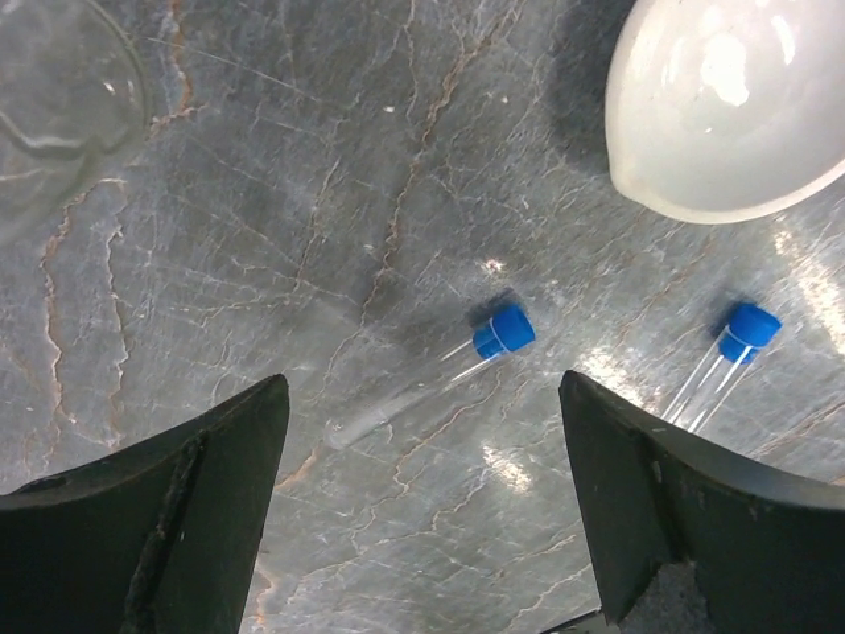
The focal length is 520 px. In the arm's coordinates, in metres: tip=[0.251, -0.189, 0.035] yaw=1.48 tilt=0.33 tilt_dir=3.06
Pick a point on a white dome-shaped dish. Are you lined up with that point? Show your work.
White dome-shaped dish: pixel (726, 115)
Where the gripper would land: (425, 334)
Error right in the image: about 0.071 m
Error up in the image: about 0.071 m
Image right, in the arm's axes = (cos(yaw), sin(yaw)) = (cos(1.48), sin(1.48)) = (0.091, 0.996)
Image up, in the arm's axes = (-sin(yaw), cos(yaw)) = (-0.996, 0.091)
Move = error right * image right + error up * image up = 0.071 * (0.091, 0.996) + 0.071 * (-0.996, 0.091) = (-0.064, 0.077) m
Target = tip + move = (0.251, -0.189) + (-0.064, 0.077) = (0.187, -0.112) m
Distance to move = sqrt((-0.064)^2 + 0.077^2) = 0.100 m
Lined up (within 0.02 m)? 0.100 >= 0.02, so no
